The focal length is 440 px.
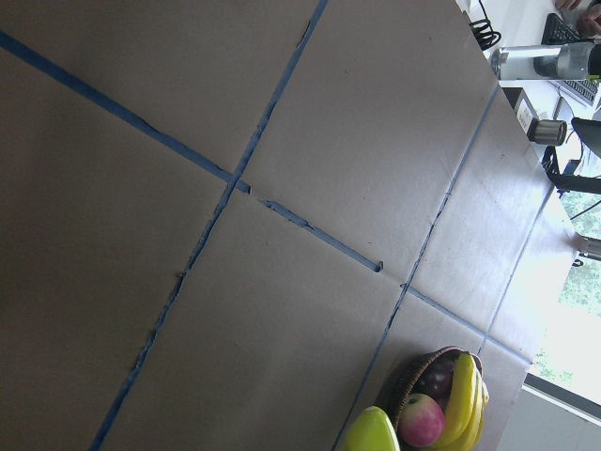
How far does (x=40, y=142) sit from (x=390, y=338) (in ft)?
1.904

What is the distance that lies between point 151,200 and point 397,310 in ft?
1.528

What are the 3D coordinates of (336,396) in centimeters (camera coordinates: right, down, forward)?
(5.4, 25.7, 66.3)

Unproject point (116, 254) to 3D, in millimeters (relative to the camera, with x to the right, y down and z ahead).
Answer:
(-165, 23, 391)

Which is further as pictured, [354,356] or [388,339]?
[388,339]

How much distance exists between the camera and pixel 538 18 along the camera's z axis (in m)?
1.038

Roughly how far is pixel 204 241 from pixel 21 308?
0.550 ft

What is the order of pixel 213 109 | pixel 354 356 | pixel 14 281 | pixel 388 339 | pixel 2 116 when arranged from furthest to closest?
pixel 388 339 → pixel 354 356 → pixel 213 109 → pixel 14 281 → pixel 2 116

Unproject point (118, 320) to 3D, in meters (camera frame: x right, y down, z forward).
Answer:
(-0.169, 0.086, 0.406)

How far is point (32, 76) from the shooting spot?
31.9cm

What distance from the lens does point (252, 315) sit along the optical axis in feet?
1.683

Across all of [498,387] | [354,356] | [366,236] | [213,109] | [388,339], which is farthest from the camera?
[498,387]

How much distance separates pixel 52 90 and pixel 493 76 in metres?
0.694

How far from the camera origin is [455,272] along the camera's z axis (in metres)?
0.827

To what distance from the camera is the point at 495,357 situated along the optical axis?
1.068m

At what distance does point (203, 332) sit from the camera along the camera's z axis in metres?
0.472

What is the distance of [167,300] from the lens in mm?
435

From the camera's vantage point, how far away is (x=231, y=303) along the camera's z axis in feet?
1.604

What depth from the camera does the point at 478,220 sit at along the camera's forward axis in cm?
84.0

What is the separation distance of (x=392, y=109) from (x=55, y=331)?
0.476m

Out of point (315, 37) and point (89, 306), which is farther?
point (315, 37)

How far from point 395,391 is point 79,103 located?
660 millimetres
